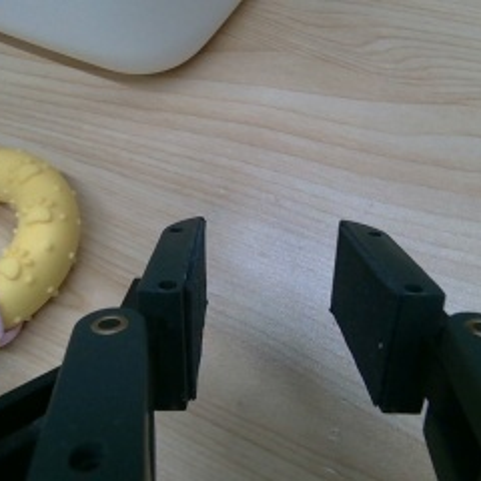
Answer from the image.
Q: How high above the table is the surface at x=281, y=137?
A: About 0.000 m
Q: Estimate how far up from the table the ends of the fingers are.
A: About 0.031 m
